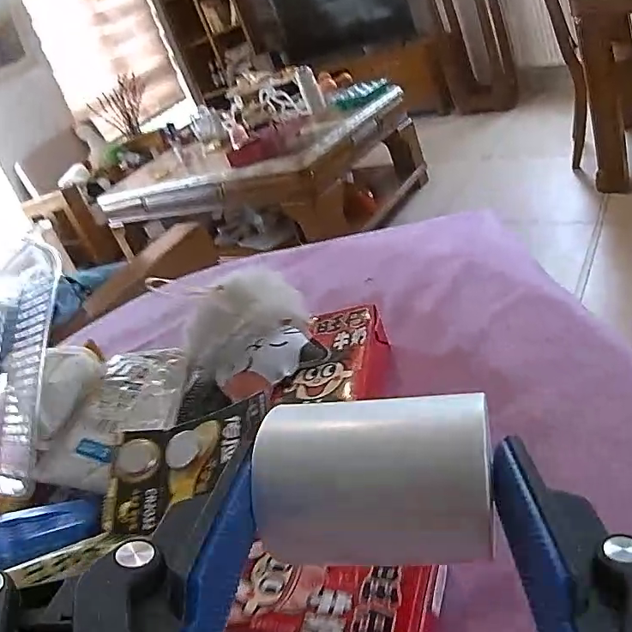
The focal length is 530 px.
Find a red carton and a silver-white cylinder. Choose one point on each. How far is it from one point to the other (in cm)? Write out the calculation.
Red carton: at (365, 613), depth ≈ 14.9 cm
Silver-white cylinder: at (375, 482), depth ≈ 10.9 cm
Gap in the image plane ≈ 5.7 cm
Depth gap = 14.9 - 10.9 = 4.0 cm
Straight-line distance = sqrt(gap in the image plane^2 + depth gap^2) = sqrt(5.7^2 + 4.0^2) = 7.0 cm
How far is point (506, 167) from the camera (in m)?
2.207
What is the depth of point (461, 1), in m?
2.732
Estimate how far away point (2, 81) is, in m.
2.610
